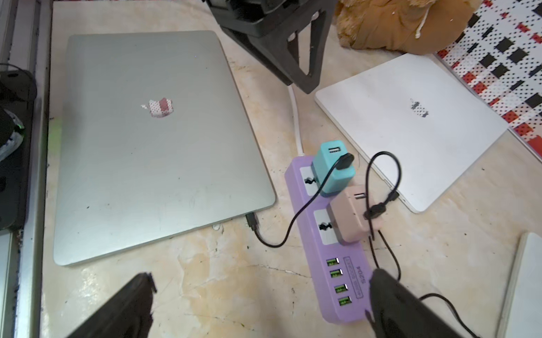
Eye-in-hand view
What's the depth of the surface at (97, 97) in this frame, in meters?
about 0.280 meters

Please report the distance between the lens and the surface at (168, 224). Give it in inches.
about 9.1 inches

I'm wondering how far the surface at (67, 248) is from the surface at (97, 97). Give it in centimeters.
about 17.5 centimeters

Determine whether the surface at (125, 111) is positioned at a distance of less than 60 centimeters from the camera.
yes

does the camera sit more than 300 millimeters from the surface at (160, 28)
yes

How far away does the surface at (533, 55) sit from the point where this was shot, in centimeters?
about 44.2 centimeters

